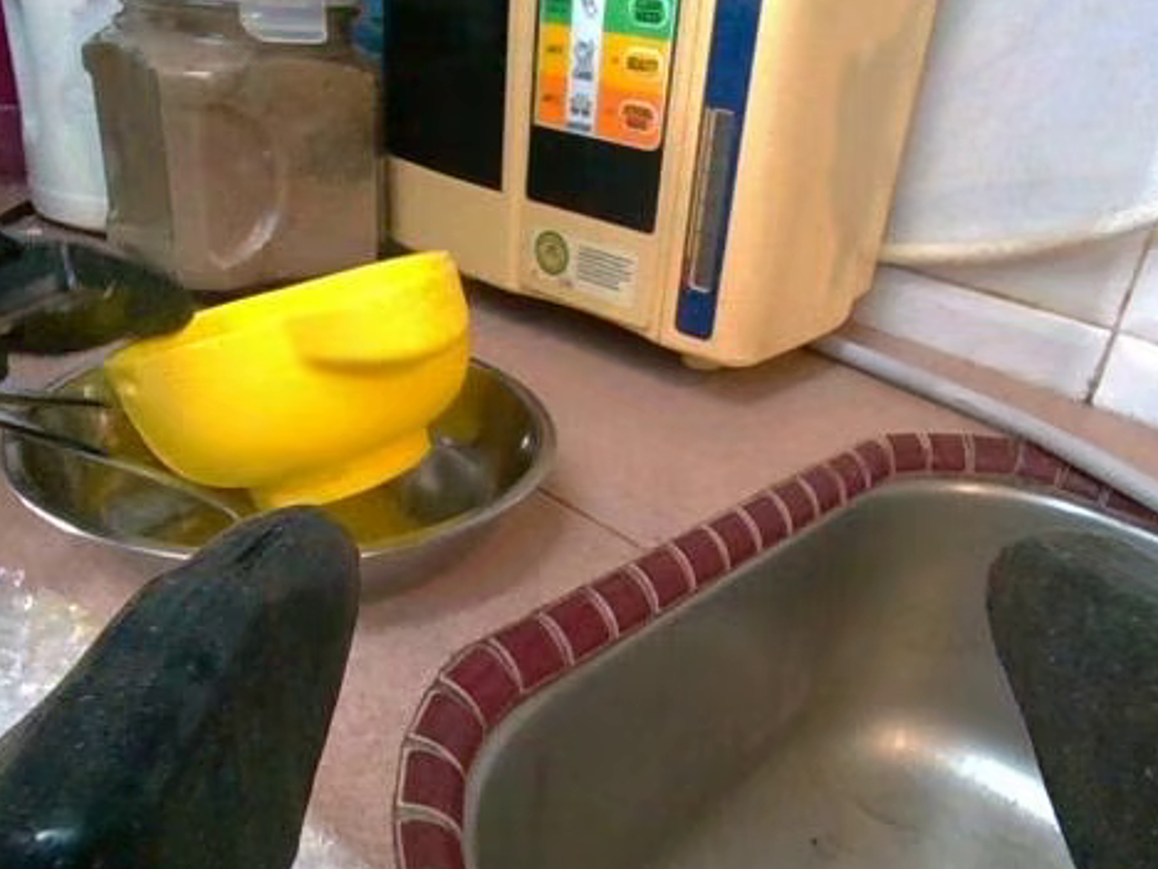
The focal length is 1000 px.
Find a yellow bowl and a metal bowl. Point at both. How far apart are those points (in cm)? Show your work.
Yellow bowl: pixel (295, 394), depth ≈ 25.8 cm
Metal bowl: pixel (493, 439), depth ≈ 34.1 cm
Difference in the image plane ≈ 4.5 cm
Depth difference = 34.1 - 25.8 = 8.3 cm
Distance = √(difference in the image plane² + depth difference²) = √(4.5² + 8.3²) = 9.4 cm
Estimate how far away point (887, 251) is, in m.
0.501
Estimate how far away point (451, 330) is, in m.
0.279
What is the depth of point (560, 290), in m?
0.440
